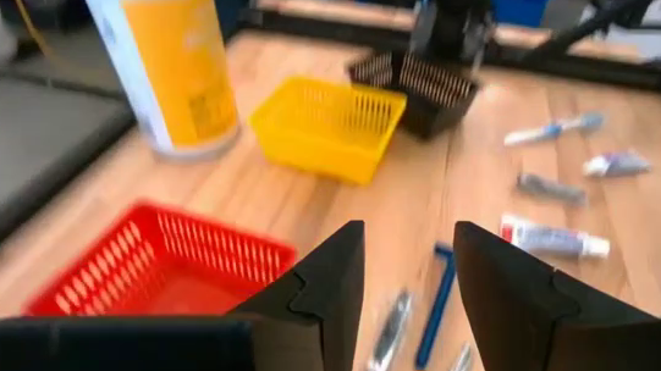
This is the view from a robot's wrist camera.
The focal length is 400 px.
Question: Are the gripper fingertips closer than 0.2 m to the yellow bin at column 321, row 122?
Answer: Nope

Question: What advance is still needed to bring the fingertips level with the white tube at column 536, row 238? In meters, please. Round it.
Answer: Approx. 0.24 m

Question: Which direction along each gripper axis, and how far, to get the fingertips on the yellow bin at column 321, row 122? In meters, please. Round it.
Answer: Left by 0.08 m, then down by 0.06 m, then forward by 0.40 m

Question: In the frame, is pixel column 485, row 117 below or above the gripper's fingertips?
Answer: Above

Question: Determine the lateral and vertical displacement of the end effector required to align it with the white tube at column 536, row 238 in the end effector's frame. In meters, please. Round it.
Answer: Right by 0.14 m, then down by 0.13 m

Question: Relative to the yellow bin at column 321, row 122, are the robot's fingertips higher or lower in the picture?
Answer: Lower

